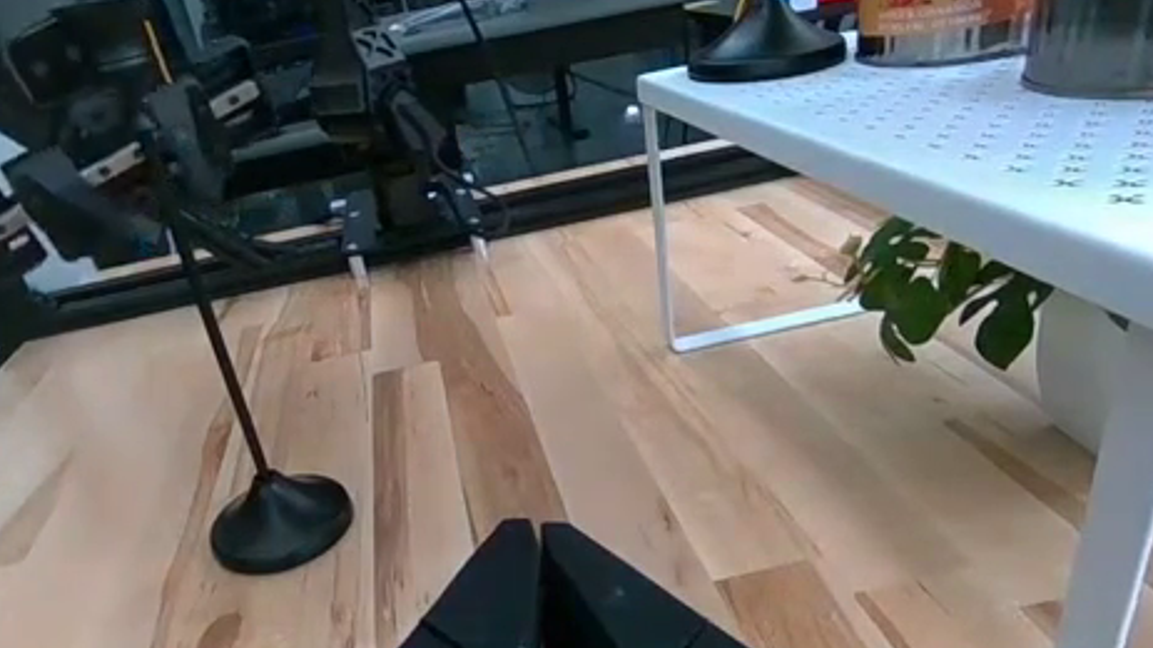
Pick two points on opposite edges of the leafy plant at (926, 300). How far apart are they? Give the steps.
Physical span ≈ 8.7 cm
Edge pixels: (850, 267), (1028, 345)
Span in pixels = √((1028 − 850)² + (345 − 267)²) = 194 px
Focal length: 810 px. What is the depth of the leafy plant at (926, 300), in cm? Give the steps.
Distance = focal length × physical span ÷ span in pixels = 810 × 8.7 ÷ 194 = 36.3 cm
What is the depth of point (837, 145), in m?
0.246
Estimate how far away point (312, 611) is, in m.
0.346
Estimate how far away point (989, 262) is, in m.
0.332
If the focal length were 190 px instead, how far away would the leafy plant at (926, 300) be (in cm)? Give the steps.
Distance = focal length × physical span ÷ span in pixels = 190 × 8.7 ÷ 194 = 8.5 cm
